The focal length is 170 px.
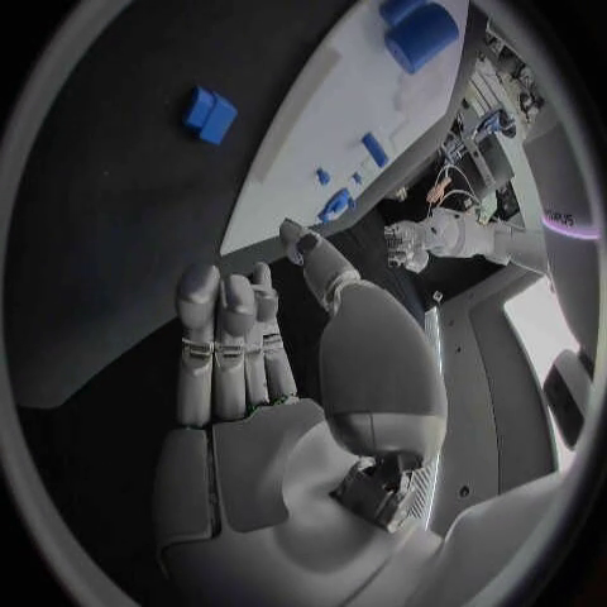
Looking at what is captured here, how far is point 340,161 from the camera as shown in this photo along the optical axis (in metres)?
0.189

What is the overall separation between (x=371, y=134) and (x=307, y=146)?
9.7 centimetres

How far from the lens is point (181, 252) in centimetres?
15.7

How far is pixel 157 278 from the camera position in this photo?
0.153 meters

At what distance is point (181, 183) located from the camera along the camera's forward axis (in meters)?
0.098

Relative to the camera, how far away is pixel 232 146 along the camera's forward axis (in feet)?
0.341

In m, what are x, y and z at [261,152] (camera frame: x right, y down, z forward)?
(-0.033, -0.101, 0.120)

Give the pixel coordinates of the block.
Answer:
[206, 114]

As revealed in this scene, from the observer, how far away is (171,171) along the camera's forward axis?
0.084 m

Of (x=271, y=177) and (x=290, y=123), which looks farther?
(x=271, y=177)

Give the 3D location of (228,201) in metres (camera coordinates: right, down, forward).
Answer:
(-0.073, -0.082, 0.153)

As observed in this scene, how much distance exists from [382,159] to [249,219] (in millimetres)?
169

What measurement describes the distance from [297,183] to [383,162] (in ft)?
0.340

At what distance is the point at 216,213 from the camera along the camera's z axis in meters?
0.155

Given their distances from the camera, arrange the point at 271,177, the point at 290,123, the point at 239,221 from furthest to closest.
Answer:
the point at 239,221 > the point at 271,177 > the point at 290,123

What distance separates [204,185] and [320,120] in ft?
0.338

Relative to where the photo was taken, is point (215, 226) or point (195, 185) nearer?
point (195, 185)

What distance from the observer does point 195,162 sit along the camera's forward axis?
0.306ft
